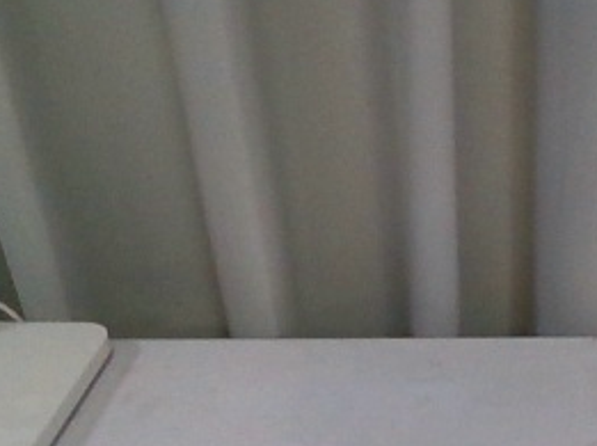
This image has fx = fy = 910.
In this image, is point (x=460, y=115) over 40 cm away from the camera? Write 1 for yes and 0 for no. 1
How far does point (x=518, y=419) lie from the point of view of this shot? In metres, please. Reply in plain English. Looking through the camera, point (x=518, y=419) is about 0.537 m away.
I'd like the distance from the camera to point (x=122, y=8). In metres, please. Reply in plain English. The range from the camera to point (x=122, y=8) is 0.624 m.
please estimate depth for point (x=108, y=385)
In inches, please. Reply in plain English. Seen from the camera, point (x=108, y=385) lies at a depth of 24.4 in.
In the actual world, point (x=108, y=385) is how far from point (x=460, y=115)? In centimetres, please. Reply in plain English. The Euclidean distance from point (x=108, y=385) to point (x=460, y=115) measures 29.2 cm.
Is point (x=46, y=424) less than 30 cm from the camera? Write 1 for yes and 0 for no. 0
